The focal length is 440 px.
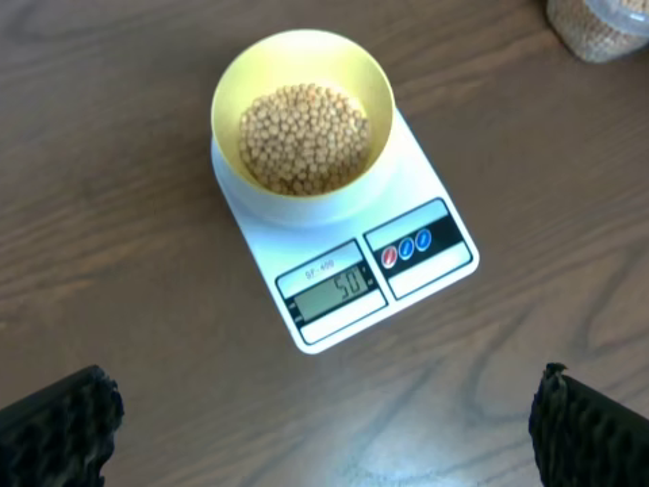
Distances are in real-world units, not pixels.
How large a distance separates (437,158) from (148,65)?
266mm

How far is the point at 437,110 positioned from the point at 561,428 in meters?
0.329

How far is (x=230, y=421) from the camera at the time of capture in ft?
1.047

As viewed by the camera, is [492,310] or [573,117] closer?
[492,310]

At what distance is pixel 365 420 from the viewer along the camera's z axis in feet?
1.042

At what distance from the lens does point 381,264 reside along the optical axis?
1.066 feet

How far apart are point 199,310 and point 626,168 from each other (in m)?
0.365

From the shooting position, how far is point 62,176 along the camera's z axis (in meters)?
0.366

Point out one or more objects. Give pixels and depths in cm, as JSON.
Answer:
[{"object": "white rounded-rectangular scale", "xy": [431, 187], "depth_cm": 33.4}, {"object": "wood-grain table", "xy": [29, 203], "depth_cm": 36.1}, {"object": "round pale yellow bowl", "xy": [229, 106], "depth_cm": 30.2}]

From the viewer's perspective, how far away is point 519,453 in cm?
31.0

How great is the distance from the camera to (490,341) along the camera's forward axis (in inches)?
12.93

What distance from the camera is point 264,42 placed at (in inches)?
11.57

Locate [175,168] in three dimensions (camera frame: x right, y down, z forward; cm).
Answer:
(-12.4, -6.2, 36.6)

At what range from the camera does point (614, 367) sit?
0.322 m

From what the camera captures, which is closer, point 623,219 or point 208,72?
point 623,219

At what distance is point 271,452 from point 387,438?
84 millimetres

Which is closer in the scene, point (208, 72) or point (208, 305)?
point (208, 305)

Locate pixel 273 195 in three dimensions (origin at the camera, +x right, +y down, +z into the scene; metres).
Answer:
(-0.031, -0.030, 0.274)
